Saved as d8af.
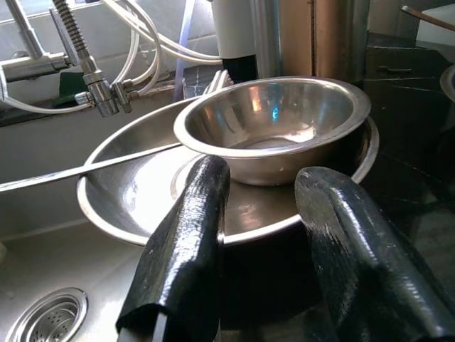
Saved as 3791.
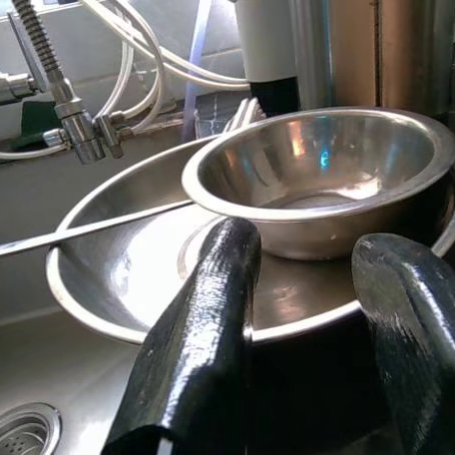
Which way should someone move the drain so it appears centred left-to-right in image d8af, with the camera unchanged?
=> right
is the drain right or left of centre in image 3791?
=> left
